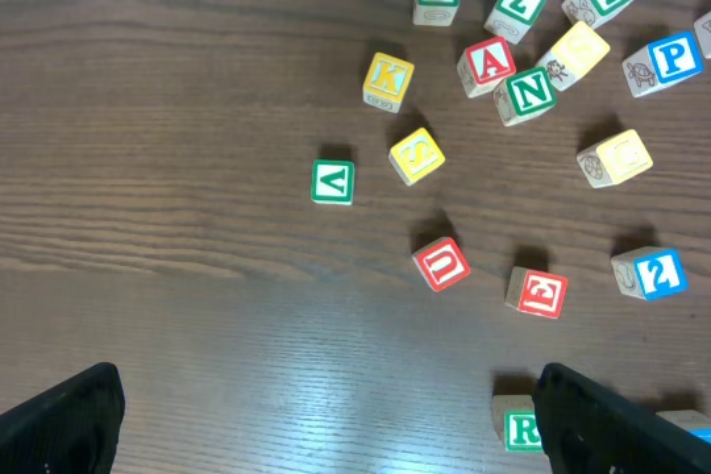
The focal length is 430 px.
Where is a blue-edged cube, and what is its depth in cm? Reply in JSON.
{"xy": [665, 63], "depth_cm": 29.5}
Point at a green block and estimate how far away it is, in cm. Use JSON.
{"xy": [335, 179], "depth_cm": 31.7}
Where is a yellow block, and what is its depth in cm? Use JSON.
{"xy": [579, 50], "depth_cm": 30.0}
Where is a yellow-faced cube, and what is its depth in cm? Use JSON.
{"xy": [383, 87], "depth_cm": 31.4}
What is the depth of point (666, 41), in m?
0.295
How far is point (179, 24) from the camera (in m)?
0.360
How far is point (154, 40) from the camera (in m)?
0.362
